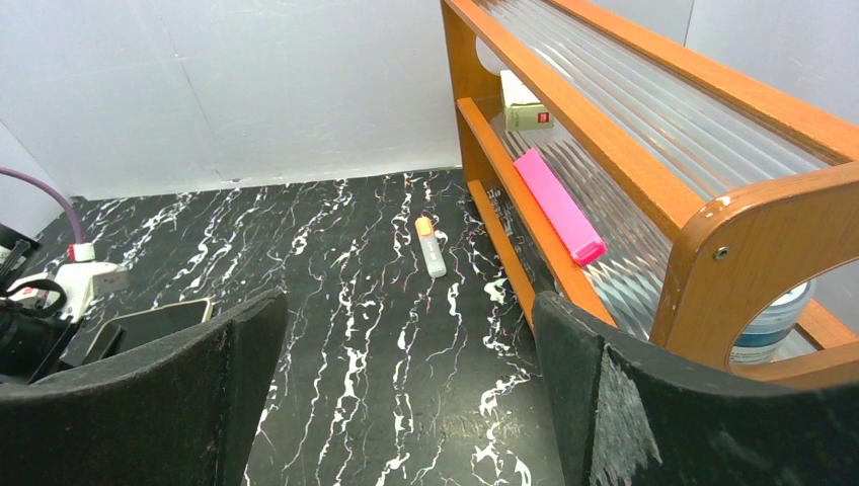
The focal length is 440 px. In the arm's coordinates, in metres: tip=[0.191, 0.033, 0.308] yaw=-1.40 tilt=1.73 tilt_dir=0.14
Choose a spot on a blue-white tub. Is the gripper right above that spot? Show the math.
Blue-white tub: pixel (770, 324)
Spot straight below the gripper: below the image
Offset right in the image: about 0.159 m
Offset up in the image: about 0.027 m
Image right, in the arm's axes = (cos(yaw), sin(yaw)) = (cos(-1.40), sin(-1.40)) = (0.170, -0.985)
Image up, in the arm's axes = (-sin(yaw), cos(yaw)) = (0.985, 0.170)
Move = offset right * image right + offset up * image up = 0.159 * (0.170, -0.985) + 0.027 * (0.985, 0.170) = (0.054, -0.152) m
Goal = tip + move = (0.191, 0.033) + (0.054, -0.152) = (0.245, -0.119) m
Distance to move = sqrt(0.054^2 + (-0.152)^2) = 0.161 m
Lined up (within 0.02 m)? 0.161 >= 0.02, so no
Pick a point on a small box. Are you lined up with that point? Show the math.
Small box: pixel (522, 106)
Spot straight below the gripper: below the image
Offset right in the image: about 0.101 m
Offset up in the image: about 0.373 m
Image right, in the arm's axes = (cos(yaw), sin(yaw)) = (cos(-1.40), sin(-1.40)) = (0.170, -0.985)
Image up, in the arm's axes = (-sin(yaw), cos(yaw)) = (0.985, 0.170)
Move = offset right * image right + offset up * image up = 0.101 * (0.170, -0.985) + 0.373 * (0.985, 0.170) = (0.385, -0.036) m
Goal = tip + move = (0.191, 0.033) + (0.385, -0.036) = (0.576, -0.003) m
Distance to move = sqrt(0.385^2 + (-0.036)^2) = 0.387 m
Lined up (within 0.02 m)? 0.387 >= 0.02, so no
